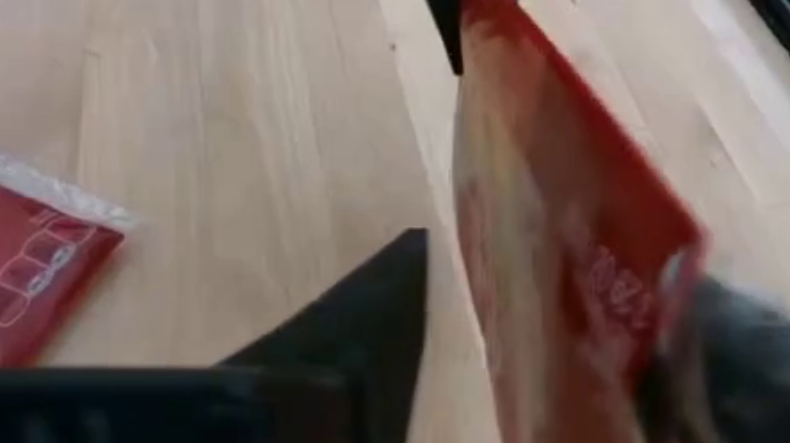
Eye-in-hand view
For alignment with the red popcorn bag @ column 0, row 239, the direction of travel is left.
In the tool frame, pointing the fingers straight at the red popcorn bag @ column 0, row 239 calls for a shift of 15.9 cm left and 3.7 cm down.
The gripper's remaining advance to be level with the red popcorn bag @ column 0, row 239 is 6.8 cm.
